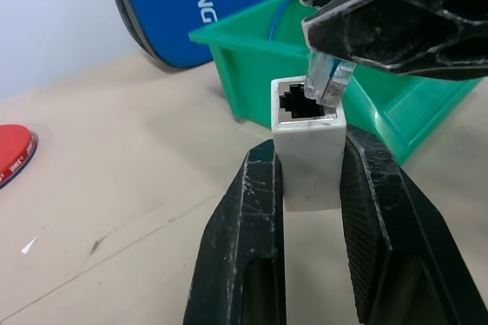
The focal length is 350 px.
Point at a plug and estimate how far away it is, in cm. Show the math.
Pixel: (307, 129)
Opposite edges: (274, 145), (344, 141)
Size in pixels = √((344 − 274)² + (145 − 141)²) = 70 px
True size ≈ 1.6 cm
Depth = focal length × true size ÷ size in pixels = 350 × 1.6 ÷ 70 = 8.0 cm
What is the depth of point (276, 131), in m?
0.078
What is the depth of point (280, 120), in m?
0.079
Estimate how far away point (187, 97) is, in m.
0.321
